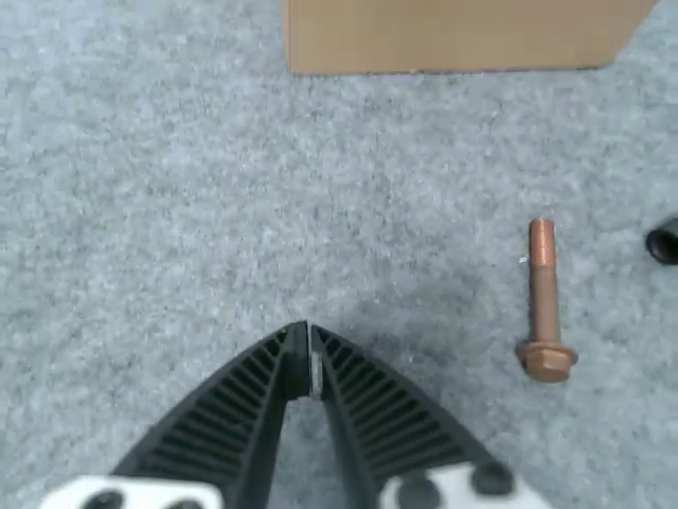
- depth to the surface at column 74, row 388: 17 cm.
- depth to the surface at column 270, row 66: 26 cm.
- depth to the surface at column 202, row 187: 21 cm.
